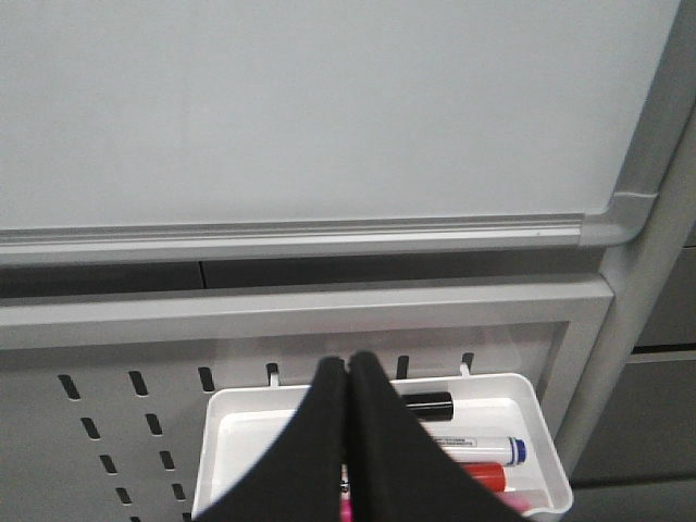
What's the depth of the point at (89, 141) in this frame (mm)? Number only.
230
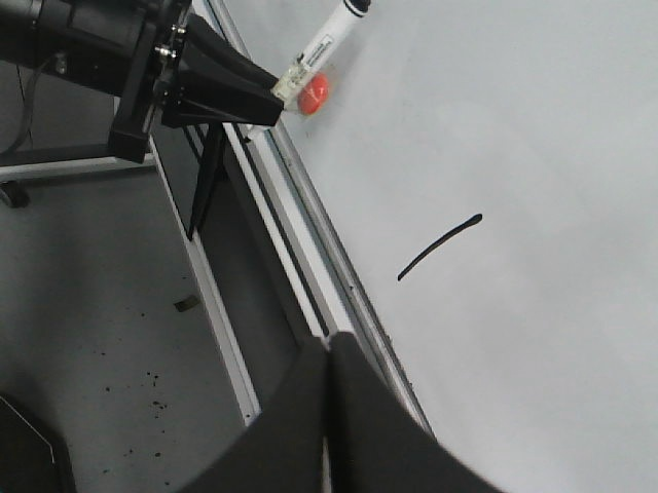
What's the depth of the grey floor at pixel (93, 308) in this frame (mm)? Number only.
1157
